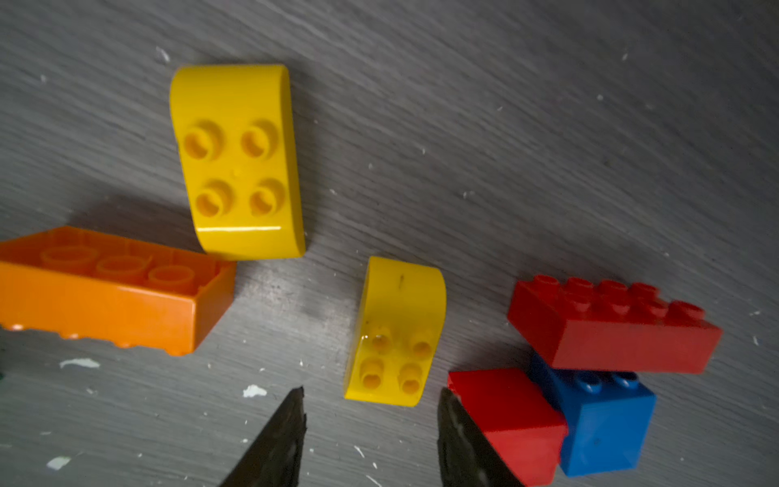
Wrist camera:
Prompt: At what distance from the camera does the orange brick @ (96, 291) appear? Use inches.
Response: 3.2 in

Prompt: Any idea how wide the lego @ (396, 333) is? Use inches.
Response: 1.3 in

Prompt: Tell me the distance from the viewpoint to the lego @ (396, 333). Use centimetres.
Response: 10.6 cm

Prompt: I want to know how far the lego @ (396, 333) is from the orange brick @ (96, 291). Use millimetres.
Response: 97 mm

